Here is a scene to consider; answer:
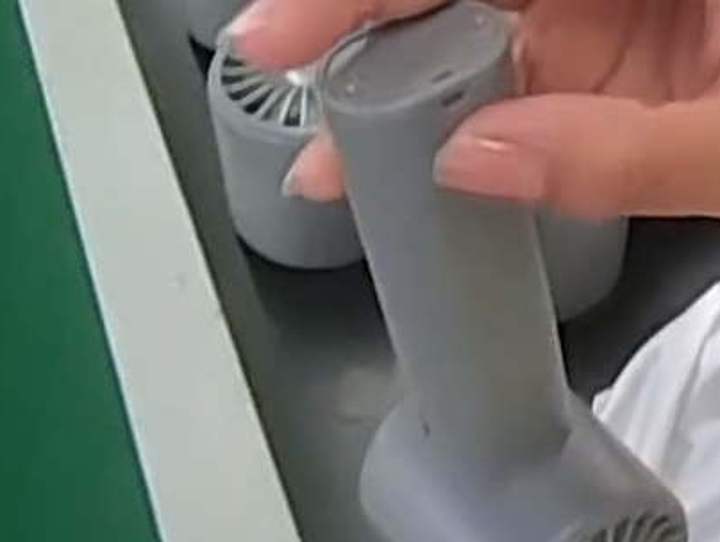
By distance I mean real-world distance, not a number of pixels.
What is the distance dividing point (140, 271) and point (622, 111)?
0.735 ft

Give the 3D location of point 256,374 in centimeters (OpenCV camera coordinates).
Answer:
(-3.0, 3.0, 36.8)

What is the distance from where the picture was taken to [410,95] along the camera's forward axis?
7.91 inches

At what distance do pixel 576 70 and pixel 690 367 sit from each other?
0.401 feet

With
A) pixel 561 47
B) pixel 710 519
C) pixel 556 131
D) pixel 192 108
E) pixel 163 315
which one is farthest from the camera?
pixel 192 108

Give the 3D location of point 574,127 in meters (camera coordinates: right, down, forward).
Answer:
(0.034, -0.023, 0.201)

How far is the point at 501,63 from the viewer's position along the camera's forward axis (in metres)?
0.205

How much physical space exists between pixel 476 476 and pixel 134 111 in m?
0.207

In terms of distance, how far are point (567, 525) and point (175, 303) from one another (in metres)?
0.163

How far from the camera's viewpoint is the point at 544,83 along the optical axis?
24.1 centimetres

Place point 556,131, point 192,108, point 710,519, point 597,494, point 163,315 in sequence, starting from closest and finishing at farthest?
1. point 556,131
2. point 597,494
3. point 710,519
4. point 163,315
5. point 192,108

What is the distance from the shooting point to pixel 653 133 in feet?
0.659

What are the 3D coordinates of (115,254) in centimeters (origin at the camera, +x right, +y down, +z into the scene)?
(-7.5, -0.5, 40.1)

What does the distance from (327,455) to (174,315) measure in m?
0.068

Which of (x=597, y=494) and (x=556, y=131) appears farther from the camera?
(x=597, y=494)

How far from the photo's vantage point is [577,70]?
0.240 m

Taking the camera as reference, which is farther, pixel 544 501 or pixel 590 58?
pixel 544 501

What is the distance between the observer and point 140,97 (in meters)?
0.436

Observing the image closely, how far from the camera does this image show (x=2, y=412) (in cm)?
48.5

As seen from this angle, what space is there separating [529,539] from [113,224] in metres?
0.194

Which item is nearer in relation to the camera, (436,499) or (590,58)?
(590,58)

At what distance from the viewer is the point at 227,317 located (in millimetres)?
380

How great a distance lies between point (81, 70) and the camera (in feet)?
1.462
